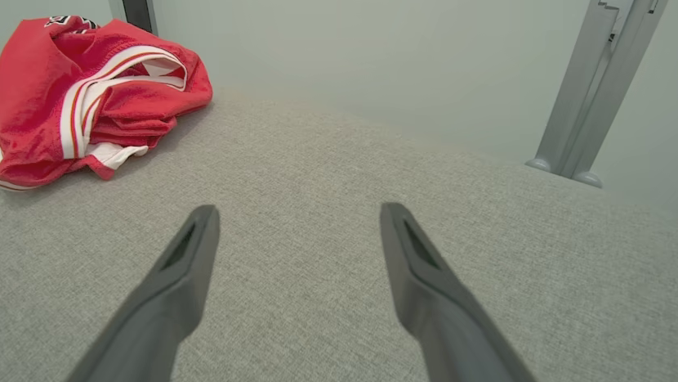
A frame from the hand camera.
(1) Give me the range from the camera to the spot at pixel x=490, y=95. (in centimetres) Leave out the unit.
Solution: 67.3
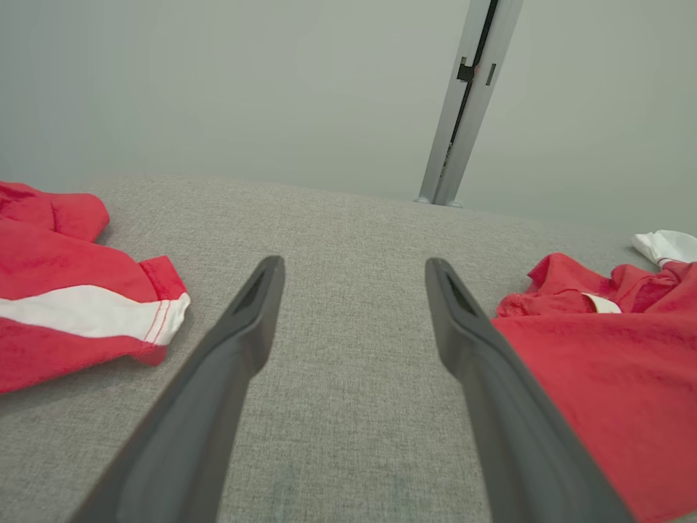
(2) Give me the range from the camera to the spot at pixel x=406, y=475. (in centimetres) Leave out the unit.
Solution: 16.5
